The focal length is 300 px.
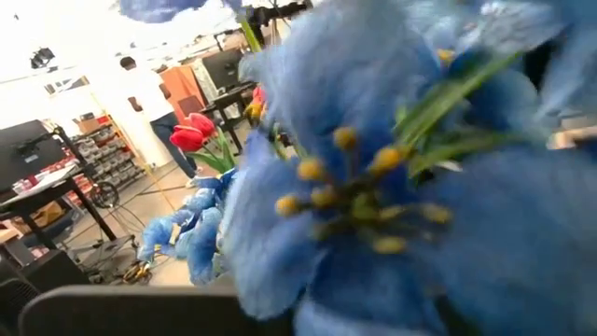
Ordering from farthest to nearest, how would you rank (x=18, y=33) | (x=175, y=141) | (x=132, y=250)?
(x=18, y=33)
(x=132, y=250)
(x=175, y=141)

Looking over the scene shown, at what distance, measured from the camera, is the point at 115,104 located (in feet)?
16.69

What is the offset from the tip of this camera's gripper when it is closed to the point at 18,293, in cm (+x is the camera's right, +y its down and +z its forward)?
(-93.3, 38.0, 86.9)

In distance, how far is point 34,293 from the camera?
40.43 inches

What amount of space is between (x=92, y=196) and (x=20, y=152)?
742 millimetres

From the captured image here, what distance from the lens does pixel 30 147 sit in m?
2.55

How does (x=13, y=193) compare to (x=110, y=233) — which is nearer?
(x=13, y=193)

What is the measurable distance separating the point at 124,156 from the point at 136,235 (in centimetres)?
288.5

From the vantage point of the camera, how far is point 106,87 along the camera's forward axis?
497.5cm

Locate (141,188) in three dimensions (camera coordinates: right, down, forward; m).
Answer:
(-2.668, 0.284, 5.021)

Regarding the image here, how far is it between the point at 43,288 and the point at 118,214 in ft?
6.21

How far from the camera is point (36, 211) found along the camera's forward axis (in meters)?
2.62

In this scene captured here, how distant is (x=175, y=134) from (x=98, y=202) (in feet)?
10.87

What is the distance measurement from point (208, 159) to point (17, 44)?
5528 millimetres

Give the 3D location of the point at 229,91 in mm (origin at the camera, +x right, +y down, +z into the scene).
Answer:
(-975, -1081, 4079)

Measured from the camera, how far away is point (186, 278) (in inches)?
88.83

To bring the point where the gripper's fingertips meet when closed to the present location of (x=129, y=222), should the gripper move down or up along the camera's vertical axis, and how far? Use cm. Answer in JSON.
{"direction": "down", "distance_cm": 59.5}

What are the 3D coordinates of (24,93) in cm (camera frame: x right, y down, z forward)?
(-382.7, -106.9, 414.3)

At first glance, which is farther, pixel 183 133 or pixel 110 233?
pixel 110 233

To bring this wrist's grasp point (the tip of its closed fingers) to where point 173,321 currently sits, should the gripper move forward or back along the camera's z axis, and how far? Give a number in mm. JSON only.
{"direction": "back", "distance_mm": 74}

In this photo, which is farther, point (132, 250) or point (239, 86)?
point (239, 86)

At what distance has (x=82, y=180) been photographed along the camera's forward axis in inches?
117.83

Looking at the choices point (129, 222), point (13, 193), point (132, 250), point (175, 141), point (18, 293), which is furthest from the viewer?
point (129, 222)

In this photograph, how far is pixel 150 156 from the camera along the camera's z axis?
5514 mm

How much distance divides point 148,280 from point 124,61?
3946 mm

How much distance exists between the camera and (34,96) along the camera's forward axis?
13.928 ft

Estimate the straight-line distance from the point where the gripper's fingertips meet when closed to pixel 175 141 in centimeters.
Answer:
38.4
